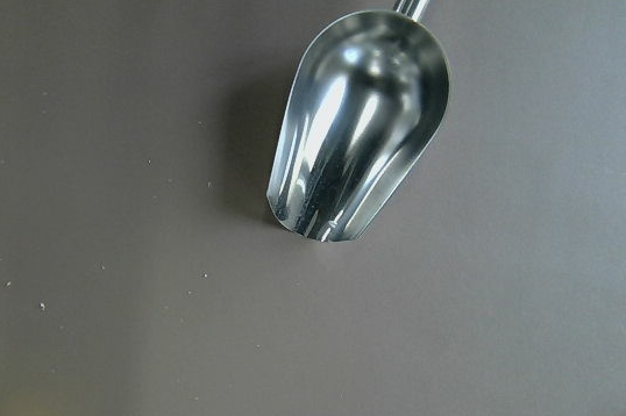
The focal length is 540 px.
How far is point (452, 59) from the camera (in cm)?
37.5
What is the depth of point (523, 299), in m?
0.386
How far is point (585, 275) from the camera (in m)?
0.388
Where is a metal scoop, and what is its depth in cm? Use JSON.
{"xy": [368, 95], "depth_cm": 35.7}
